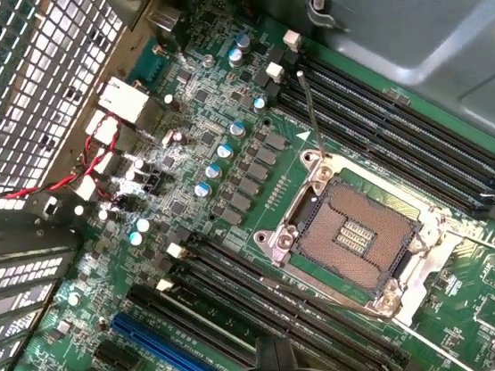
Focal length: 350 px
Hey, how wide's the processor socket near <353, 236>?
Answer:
Roughly 59 millimetres.
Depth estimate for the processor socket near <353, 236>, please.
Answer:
Roughly 209 millimetres.
